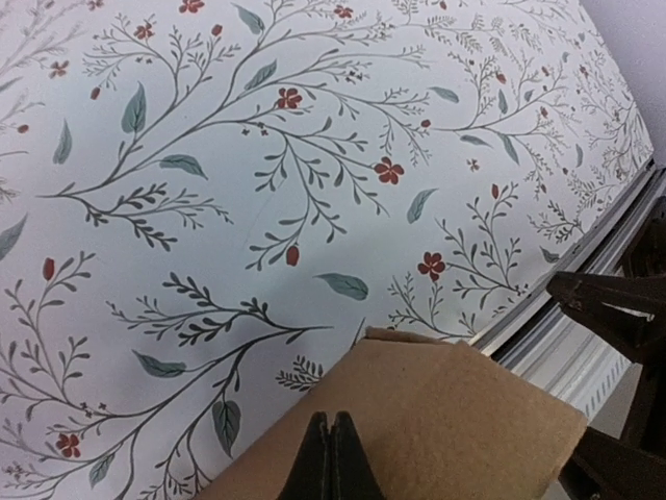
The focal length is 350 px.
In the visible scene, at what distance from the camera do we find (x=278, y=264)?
0.598 feet

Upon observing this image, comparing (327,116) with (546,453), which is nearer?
(546,453)

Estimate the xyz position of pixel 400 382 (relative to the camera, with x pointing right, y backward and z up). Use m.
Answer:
(0.024, -0.115, -0.048)

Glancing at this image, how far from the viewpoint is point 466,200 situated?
0.225 m

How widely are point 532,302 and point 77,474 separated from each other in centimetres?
33.3

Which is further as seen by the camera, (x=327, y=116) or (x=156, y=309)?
(x=327, y=116)

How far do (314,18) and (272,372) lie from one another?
0.729 ft

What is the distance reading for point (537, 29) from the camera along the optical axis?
29.1cm

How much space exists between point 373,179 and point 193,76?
12.2 centimetres

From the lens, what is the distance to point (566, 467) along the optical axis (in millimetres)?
100

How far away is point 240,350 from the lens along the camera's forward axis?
171 mm

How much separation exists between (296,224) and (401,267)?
6.6 centimetres

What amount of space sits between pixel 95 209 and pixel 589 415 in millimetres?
422

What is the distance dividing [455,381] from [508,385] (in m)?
0.017

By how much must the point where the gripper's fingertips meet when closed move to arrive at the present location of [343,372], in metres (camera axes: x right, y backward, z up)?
(0.007, -0.073, -0.010)

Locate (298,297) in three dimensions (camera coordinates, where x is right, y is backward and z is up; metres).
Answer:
(-0.017, -0.184, -0.027)

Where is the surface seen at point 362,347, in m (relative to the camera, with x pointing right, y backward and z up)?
(0.016, -0.173, -0.052)

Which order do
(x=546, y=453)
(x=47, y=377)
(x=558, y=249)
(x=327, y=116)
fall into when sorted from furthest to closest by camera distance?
(x=558, y=249)
(x=327, y=116)
(x=47, y=377)
(x=546, y=453)

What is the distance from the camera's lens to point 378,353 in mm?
151

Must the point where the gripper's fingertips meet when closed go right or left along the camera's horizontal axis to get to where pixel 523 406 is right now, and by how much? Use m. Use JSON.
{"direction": "right", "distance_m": 0.052}

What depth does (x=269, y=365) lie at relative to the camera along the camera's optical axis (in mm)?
175

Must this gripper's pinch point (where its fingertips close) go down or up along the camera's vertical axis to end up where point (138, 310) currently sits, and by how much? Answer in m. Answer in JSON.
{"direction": "up", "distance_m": 0.020}

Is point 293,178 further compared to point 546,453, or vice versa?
point 293,178

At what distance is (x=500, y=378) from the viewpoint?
0.090m

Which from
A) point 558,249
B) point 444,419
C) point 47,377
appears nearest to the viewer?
point 444,419

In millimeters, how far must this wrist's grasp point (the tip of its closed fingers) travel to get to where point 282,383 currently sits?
89

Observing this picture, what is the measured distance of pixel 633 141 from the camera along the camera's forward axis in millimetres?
337
